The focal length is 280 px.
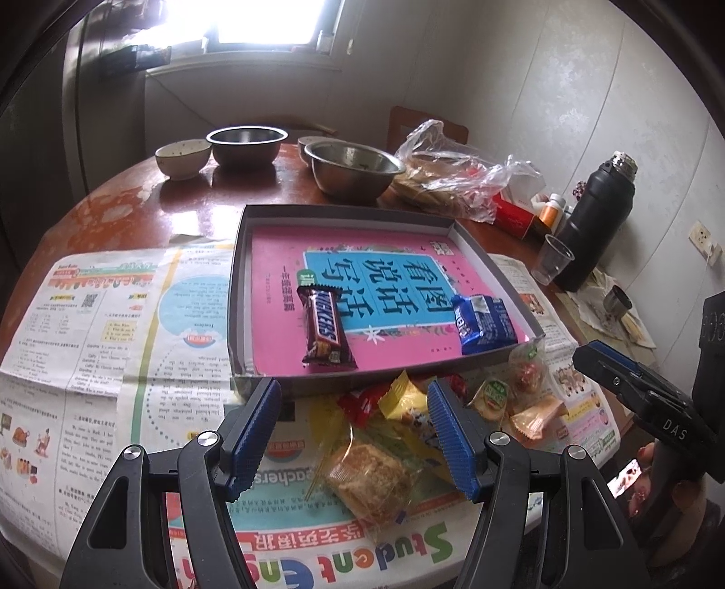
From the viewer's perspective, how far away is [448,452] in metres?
0.09

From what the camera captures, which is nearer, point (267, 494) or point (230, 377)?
point (267, 494)

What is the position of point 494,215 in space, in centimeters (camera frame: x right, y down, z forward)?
(27.5, -18.9, 48.8)

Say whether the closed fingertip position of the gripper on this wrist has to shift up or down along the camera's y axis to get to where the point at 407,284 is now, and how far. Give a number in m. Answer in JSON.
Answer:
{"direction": "up", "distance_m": 0.063}

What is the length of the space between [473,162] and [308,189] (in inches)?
12.03

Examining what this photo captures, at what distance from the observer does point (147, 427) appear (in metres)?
0.15

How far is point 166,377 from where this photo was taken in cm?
17.8

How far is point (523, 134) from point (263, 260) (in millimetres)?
1160

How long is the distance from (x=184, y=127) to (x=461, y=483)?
1.49 m

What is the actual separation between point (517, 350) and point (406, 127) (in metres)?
1.20

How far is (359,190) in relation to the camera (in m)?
0.41

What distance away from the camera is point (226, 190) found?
39.8 centimetres

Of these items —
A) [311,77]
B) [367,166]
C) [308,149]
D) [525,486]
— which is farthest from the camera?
[311,77]

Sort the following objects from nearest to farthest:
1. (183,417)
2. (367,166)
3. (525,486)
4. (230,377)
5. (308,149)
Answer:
(525,486), (183,417), (230,377), (308,149), (367,166)

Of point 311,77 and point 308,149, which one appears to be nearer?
point 308,149

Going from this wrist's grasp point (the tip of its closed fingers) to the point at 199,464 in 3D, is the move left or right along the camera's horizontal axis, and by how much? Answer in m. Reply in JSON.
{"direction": "left", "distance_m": 0.044}

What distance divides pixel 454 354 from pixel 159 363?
0.857 ft

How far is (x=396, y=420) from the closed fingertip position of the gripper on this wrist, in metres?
0.04

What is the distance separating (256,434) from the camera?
0.275 feet

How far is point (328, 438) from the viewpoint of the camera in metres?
0.18

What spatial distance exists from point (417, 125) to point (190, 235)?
3.855 ft

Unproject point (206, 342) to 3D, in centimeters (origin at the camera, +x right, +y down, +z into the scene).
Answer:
(-12.6, 2.7, 21.0)

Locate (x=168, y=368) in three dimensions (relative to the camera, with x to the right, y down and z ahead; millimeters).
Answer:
(-151, 46, 184)

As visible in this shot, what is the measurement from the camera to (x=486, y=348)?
256 millimetres

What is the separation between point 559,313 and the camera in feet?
1.22

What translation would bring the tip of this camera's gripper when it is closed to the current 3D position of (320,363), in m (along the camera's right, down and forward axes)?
(-0.026, 0.003, 0.068)
